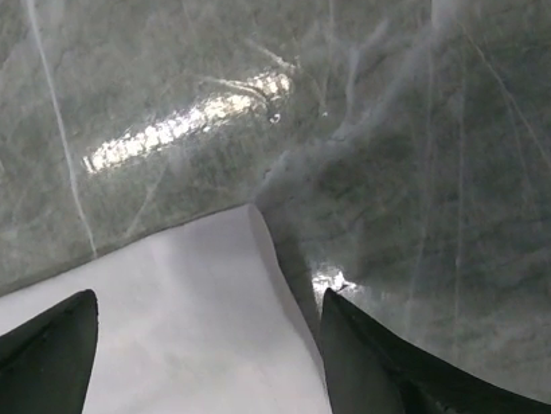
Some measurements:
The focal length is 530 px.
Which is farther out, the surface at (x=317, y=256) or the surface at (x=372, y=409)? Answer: It's the surface at (x=317, y=256).
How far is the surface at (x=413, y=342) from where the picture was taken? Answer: Estimated at 16.3 centimeters.
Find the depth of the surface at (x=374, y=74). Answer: The depth is 14.2 centimeters.
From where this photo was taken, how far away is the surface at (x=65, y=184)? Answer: Its depth is about 18.1 centimeters.
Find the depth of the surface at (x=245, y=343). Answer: Its depth is about 18.0 centimeters.
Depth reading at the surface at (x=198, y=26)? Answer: Somewhere near 15.1 centimeters.
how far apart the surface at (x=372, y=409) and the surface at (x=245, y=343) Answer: They're about 9.0 centimeters apart.
